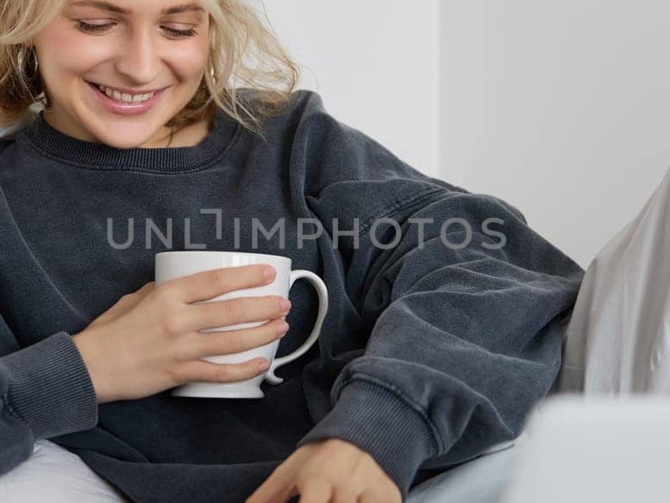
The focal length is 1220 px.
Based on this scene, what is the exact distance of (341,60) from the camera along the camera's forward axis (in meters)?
1.84

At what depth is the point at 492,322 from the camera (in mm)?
1085

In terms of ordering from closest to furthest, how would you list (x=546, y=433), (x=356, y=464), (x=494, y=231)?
(x=546, y=433)
(x=356, y=464)
(x=494, y=231)

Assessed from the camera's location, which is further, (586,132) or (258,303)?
(586,132)

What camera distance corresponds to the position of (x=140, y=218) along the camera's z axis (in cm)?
126

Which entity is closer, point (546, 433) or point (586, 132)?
point (546, 433)

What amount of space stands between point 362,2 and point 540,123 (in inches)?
13.1

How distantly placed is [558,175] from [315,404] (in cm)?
84

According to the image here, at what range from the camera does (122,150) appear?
1289 mm

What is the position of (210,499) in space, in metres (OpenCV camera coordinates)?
(-0.11, 0.21, 1.05)

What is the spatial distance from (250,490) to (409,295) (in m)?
0.22

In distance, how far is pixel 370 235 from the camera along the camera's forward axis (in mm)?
1256

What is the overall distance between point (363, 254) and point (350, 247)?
17 millimetres

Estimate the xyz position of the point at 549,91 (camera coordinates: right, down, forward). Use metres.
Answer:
(0.33, -0.24, 1.87)

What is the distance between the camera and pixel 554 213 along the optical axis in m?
1.87

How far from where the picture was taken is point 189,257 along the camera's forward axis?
107 centimetres

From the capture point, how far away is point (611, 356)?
3.65ft

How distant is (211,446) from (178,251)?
188 mm

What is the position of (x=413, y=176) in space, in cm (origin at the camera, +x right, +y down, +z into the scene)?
(9, -8, 139)

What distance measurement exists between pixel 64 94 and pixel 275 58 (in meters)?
0.30

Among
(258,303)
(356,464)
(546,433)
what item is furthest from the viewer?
(258,303)

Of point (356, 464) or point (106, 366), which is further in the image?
point (106, 366)

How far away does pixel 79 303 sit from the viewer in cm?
121
